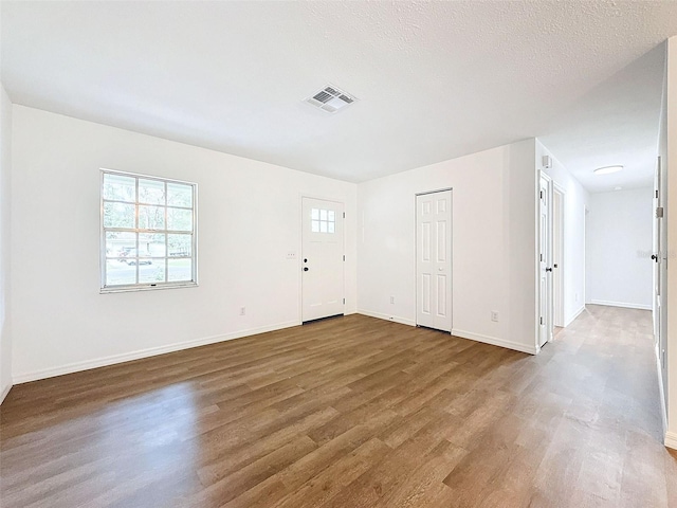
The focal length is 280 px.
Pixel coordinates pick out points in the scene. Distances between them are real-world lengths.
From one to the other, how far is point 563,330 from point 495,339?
5.22ft

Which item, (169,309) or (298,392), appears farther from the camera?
(169,309)

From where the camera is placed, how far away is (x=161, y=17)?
5.32 feet

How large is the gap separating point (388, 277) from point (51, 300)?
443 centimetres

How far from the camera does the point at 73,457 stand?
170 centimetres

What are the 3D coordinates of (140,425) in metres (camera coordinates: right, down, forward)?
(-1.41, 1.23, 2.01)

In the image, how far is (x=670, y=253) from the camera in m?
1.81

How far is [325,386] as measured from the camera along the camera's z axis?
8.46 ft

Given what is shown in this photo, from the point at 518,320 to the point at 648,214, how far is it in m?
5.10

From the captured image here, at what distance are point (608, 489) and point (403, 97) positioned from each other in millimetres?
2886

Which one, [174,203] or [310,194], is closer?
[174,203]

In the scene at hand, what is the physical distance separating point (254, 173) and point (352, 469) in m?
3.82

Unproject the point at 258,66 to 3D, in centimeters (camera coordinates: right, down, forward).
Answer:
(-58, -136, 204)

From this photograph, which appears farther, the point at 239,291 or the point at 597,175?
the point at 597,175

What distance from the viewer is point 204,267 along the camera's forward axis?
3.75 m

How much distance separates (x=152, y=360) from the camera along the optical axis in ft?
10.5

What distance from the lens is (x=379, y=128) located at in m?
3.09

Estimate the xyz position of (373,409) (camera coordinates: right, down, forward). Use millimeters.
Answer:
(278, 1215, 2213)

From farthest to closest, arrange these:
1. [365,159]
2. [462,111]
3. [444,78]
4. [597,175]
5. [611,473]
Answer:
[597,175]
[365,159]
[462,111]
[444,78]
[611,473]

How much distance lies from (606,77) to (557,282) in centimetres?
320

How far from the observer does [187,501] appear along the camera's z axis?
4.56 ft

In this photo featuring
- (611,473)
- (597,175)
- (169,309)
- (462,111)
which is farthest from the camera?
(597,175)

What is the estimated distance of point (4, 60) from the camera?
2.01m
